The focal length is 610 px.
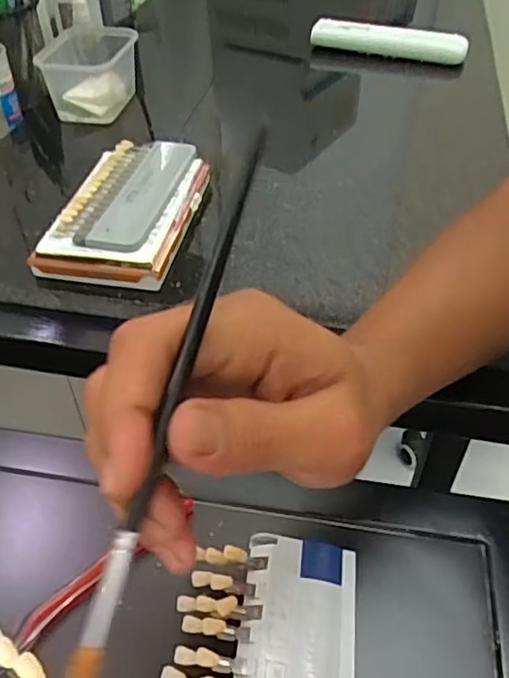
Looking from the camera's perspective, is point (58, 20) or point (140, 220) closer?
point (140, 220)

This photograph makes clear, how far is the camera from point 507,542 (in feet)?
1.20

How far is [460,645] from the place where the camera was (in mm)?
700

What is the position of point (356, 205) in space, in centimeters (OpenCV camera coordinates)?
(8.5, -11.1, 51.4)

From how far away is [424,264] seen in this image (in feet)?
1.11

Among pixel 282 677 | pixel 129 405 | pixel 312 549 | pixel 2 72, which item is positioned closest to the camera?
pixel 129 405

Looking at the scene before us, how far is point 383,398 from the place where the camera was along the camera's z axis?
10.45 inches

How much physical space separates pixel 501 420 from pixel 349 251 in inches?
6.39

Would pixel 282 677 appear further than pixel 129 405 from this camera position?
Yes

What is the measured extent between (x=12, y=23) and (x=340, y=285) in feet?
1.50

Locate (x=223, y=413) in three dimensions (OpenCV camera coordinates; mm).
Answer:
(-10, 23, 191)

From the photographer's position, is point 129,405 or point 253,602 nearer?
point 129,405

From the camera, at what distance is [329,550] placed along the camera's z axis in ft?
1.13

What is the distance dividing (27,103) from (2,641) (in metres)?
0.62

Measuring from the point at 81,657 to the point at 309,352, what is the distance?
12.3 cm

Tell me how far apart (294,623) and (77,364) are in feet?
0.72

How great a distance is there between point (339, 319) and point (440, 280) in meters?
0.10

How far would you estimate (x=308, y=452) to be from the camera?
207 millimetres

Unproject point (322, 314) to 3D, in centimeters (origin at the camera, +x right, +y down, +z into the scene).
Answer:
(4.5, -1.6, 41.1)

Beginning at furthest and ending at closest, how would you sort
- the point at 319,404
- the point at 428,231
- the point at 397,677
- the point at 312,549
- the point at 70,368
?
the point at 397,677
the point at 428,231
the point at 70,368
the point at 312,549
the point at 319,404

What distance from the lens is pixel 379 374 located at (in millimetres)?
268

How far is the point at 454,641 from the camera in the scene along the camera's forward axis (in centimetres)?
70.2

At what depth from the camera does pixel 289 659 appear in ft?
1.00
